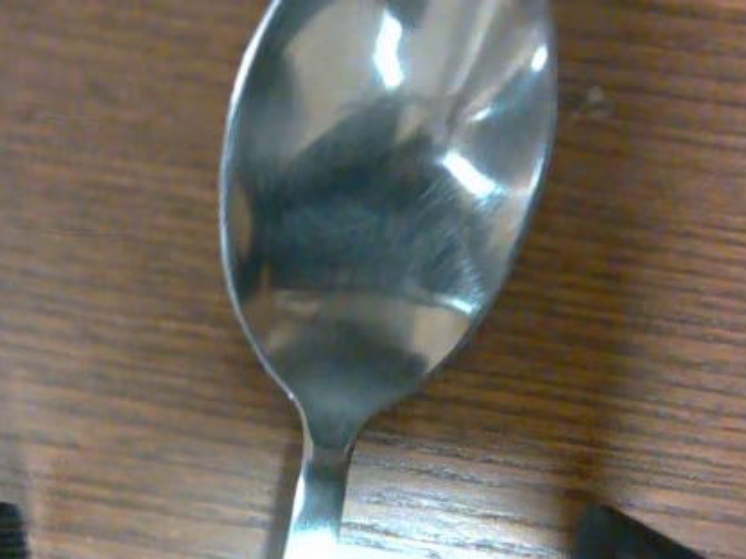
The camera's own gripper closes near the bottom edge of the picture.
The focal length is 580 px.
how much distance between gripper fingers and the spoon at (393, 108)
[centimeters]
6.7 cm
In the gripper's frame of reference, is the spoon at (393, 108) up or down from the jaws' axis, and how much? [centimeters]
up 6.5 cm
